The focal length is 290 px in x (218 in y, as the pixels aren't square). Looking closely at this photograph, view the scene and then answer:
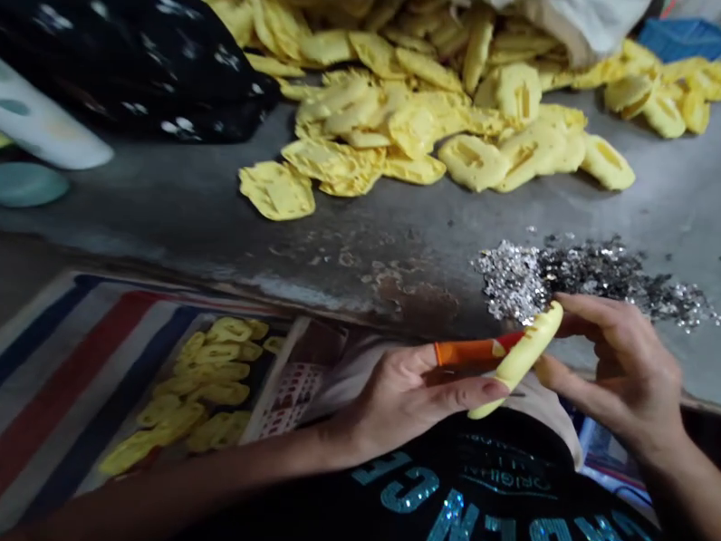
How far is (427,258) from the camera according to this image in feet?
1.092

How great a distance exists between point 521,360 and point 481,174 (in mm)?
322

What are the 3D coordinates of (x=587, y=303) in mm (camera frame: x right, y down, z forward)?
(142, 27, 153)

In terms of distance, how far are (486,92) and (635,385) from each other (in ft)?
1.891

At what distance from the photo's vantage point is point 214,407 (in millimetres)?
966

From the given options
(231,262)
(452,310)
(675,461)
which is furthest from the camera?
(231,262)

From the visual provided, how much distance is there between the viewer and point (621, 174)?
338 mm

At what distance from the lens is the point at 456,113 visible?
17.24 inches

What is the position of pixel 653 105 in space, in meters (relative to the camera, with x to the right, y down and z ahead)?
(0.483, -0.376, 0.386)

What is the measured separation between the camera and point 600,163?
34.1 centimetres

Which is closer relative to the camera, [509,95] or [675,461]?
[675,461]

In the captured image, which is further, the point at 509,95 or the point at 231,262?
the point at 509,95

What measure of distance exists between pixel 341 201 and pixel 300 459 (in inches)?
13.18

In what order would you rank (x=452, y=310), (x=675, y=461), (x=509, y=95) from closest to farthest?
(x=675, y=461), (x=452, y=310), (x=509, y=95)

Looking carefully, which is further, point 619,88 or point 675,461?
point 619,88

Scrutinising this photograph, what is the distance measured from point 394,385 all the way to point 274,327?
0.892 meters

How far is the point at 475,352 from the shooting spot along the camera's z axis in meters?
0.184

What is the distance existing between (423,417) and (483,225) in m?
0.289

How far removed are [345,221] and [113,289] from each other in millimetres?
713

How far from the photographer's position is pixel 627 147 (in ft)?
1.322

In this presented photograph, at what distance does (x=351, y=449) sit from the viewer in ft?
0.602

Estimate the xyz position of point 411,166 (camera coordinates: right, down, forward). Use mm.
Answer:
(69, -184, 396)

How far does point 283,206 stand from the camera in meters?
0.390
